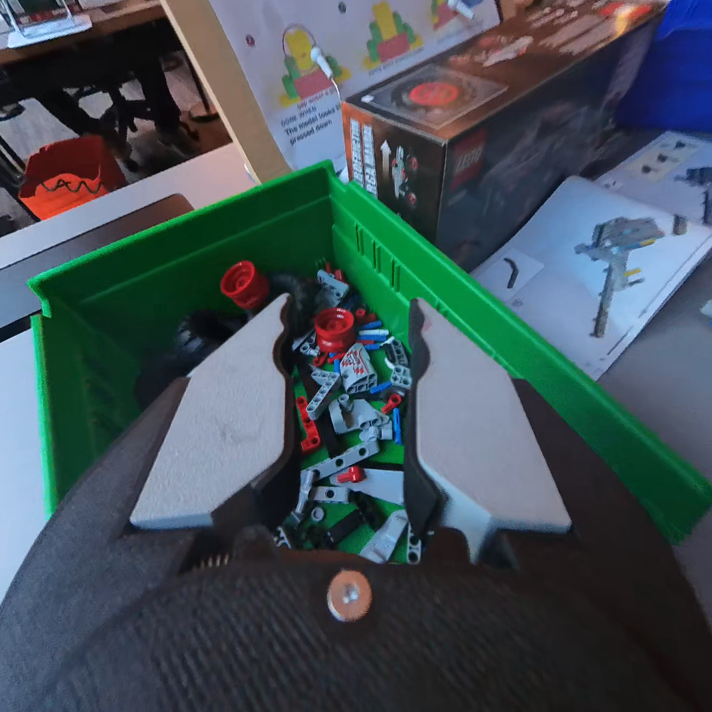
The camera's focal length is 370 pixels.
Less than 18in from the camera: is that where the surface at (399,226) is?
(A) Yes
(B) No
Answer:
A
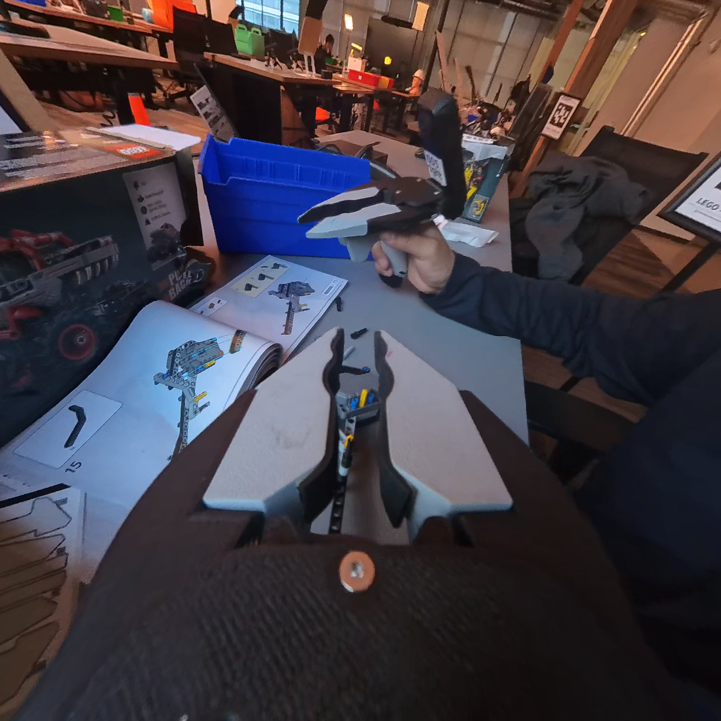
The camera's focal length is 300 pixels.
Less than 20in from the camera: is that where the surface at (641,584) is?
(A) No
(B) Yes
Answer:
B
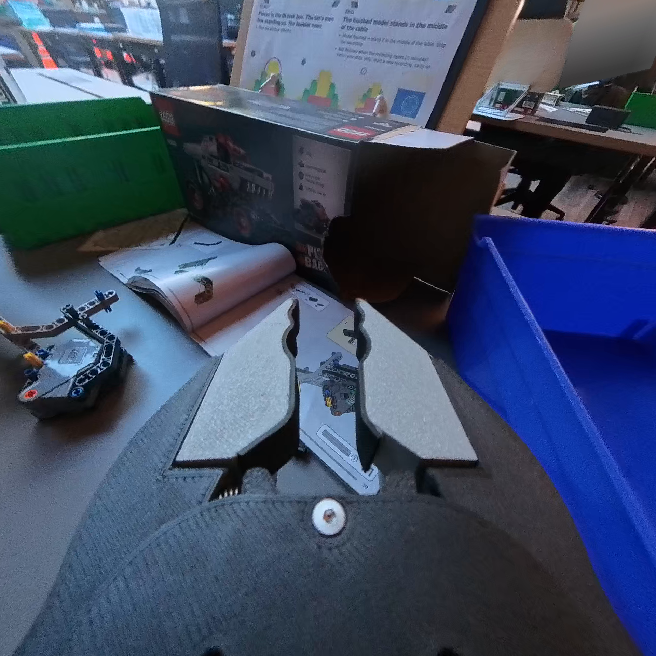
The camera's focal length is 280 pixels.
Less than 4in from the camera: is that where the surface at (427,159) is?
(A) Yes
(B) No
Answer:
B
